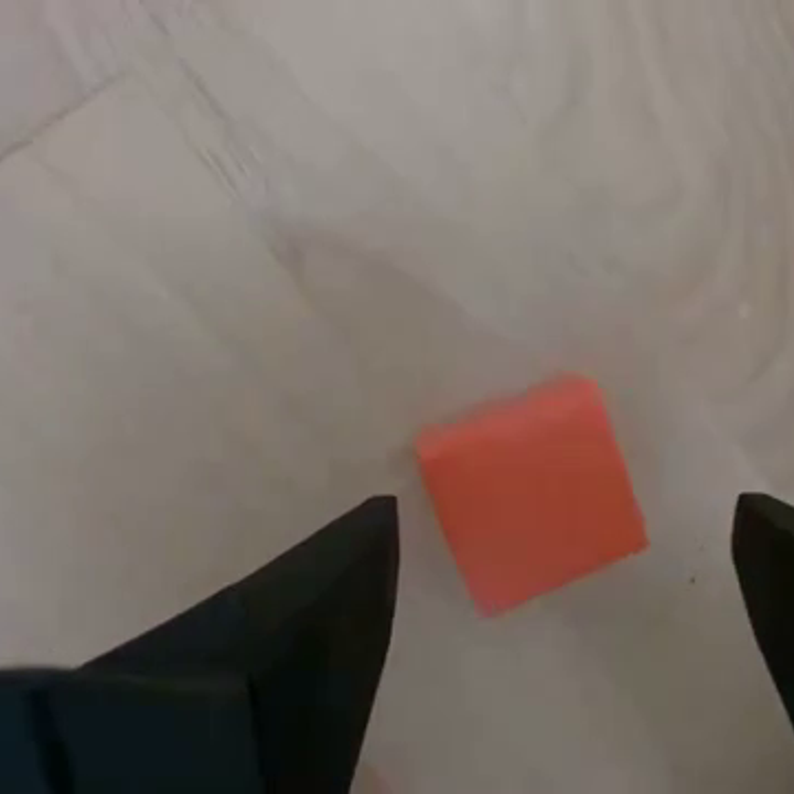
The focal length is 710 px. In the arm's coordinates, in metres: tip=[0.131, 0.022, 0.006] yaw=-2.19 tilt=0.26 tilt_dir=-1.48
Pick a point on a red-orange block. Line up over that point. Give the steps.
Red-orange block: pixel (523, 464)
Where the gripper would land: (553, 509)
Error right in the picture ~ -0.005 m
Error up in the picture ~ 0.007 m
Picture right, in the arm's axes = (cos(yaw), sin(yaw)) = (cos(-2.19), sin(-2.19)) = (-0.580, -0.814)
Picture up, in the arm's axes = (-sin(yaw), cos(yaw)) = (0.814, -0.580)
Move = error right * picture right + error up * picture up = -0.005 * (-0.580, -0.814) + 0.007 * (0.814, -0.580) = (0.009, 0.000) m
Goal = tip + move = (0.131, 0.022) + (0.009, 0.000) = (0.140, 0.022) m
Length of the move = sqrt(0.009**2 + 0.000**2) = 0.009 m
Lined up before the move (within 0.02 m)? 0.009 < 0.02, so yes
